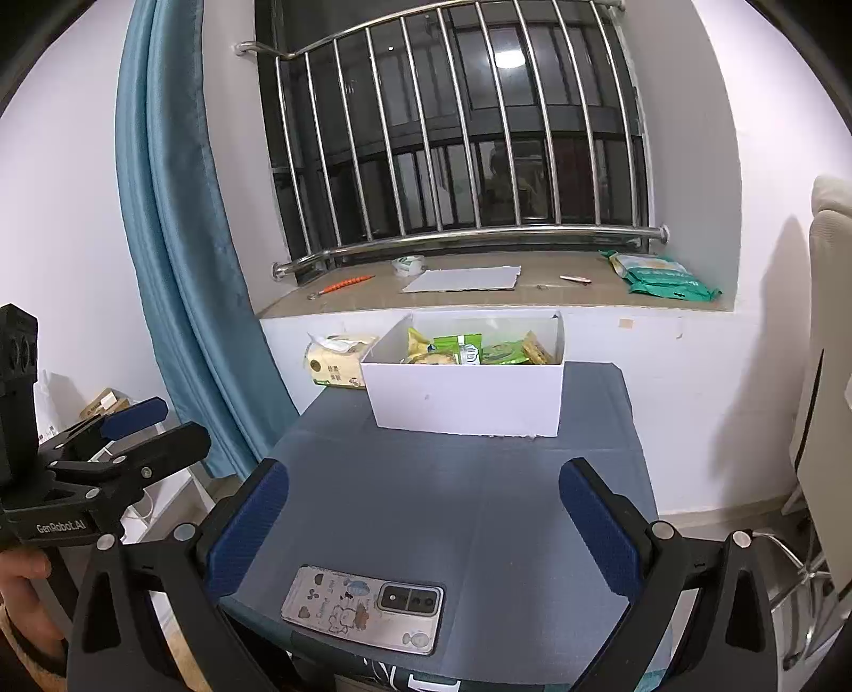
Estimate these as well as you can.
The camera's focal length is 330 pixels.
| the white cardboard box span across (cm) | 28 |
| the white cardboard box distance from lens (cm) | 45 |
